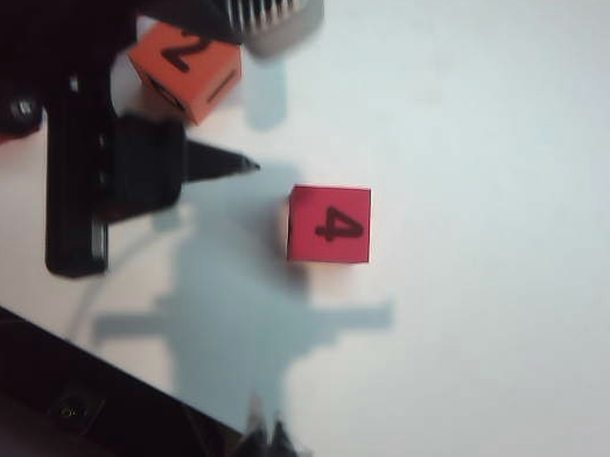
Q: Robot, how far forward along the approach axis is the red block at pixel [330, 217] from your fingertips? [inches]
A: 9
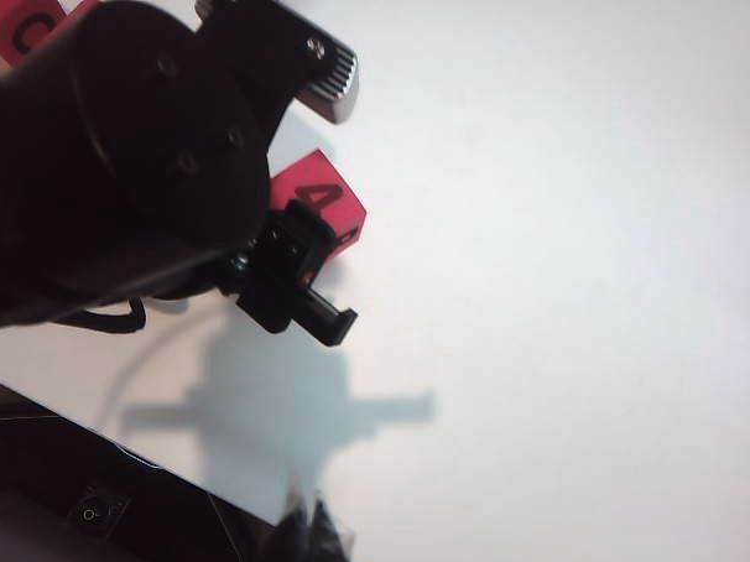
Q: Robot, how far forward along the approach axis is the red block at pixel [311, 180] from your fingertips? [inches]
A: 10
